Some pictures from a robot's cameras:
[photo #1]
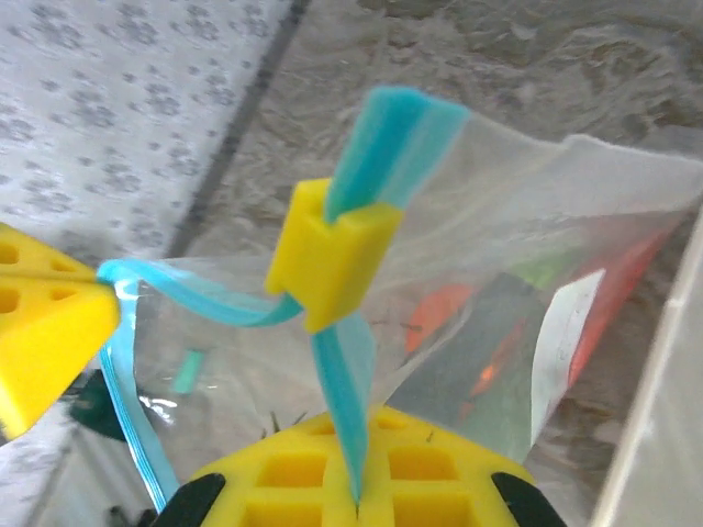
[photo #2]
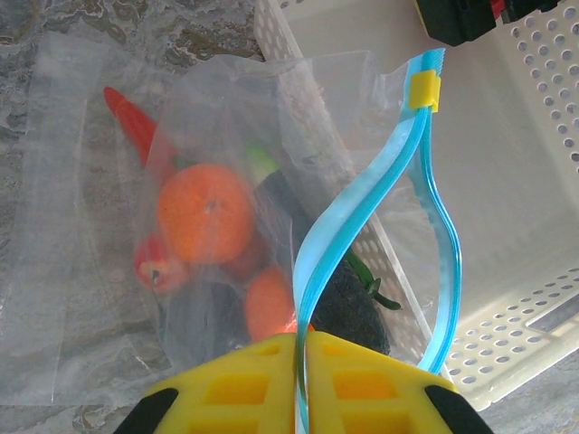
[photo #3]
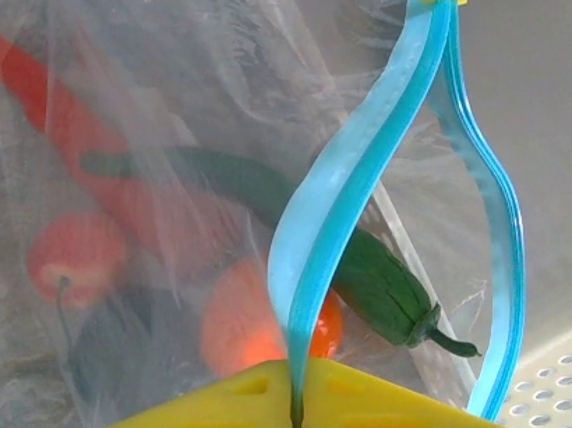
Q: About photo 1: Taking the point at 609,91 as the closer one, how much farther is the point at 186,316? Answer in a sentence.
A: I'd say 20.3 cm.
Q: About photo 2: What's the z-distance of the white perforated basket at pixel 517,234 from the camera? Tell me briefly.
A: Depth: 33.5 cm.
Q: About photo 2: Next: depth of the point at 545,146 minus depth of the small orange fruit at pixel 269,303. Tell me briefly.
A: Close to 12.4 cm.
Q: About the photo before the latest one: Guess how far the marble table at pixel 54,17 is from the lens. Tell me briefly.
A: Depth: 27.8 cm.
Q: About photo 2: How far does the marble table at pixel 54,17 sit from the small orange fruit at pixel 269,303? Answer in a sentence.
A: It comes to 27.9 cm.
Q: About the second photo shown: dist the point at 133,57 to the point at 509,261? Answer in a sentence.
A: My estimate is 37.7 cm.
